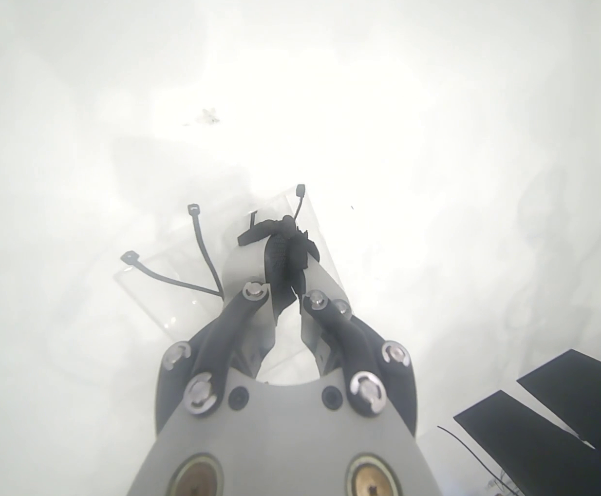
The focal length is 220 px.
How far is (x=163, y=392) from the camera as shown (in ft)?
0.198

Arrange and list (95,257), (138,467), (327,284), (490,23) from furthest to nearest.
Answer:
1. (138,467)
2. (490,23)
3. (95,257)
4. (327,284)

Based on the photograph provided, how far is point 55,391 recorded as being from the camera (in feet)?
0.463

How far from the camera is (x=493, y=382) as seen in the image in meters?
0.308

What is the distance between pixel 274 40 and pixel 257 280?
5.17 inches

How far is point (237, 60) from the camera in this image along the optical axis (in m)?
0.115

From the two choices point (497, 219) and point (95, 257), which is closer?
point (95, 257)

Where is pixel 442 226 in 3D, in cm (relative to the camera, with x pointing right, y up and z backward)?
(12.3, 1.9, -19.5)

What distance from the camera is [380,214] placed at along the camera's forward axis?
0.173 meters

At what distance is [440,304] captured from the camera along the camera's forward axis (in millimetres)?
227

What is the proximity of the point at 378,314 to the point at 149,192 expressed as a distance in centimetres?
20.4

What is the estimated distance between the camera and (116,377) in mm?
151

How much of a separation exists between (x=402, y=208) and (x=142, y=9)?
19.4 cm

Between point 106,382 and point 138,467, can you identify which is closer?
point 106,382

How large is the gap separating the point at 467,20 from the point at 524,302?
29.0 centimetres

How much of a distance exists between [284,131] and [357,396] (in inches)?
5.38

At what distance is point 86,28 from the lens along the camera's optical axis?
0.094 m

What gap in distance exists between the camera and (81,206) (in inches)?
4.50

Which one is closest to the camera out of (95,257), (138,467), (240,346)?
(240,346)

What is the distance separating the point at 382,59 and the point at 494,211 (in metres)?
0.168

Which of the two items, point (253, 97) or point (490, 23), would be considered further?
point (490, 23)

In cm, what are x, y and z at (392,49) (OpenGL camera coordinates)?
(5.7, 12.5, -13.7)

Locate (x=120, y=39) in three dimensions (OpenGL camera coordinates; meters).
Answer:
(-0.088, 0.101, -0.099)
